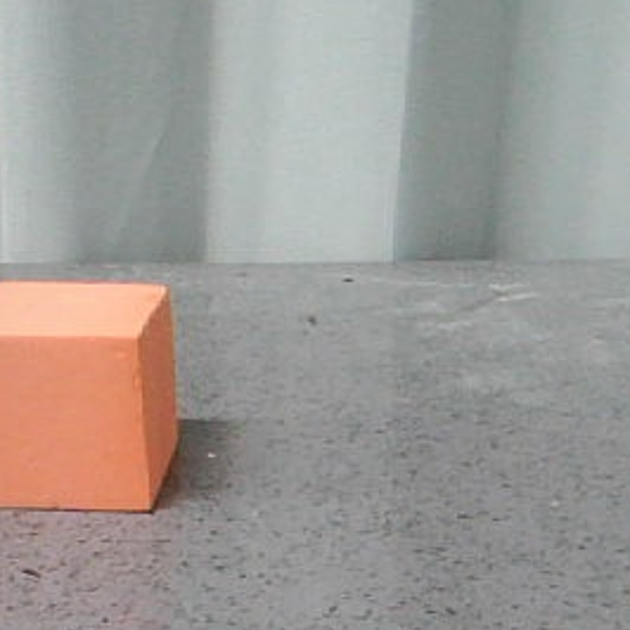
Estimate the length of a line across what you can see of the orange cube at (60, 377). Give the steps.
Physical size ≈ 7.8 cm
Endpoints: (60, 283), (60, 508)
Size in pixels = 508 - 283 = 225 px
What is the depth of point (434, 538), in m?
0.352
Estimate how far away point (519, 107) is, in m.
0.634
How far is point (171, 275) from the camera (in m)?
0.637
